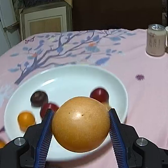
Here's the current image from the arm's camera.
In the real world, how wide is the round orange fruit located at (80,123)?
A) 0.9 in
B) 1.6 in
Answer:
B
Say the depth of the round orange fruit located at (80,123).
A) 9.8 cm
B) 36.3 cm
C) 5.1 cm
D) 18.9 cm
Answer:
A
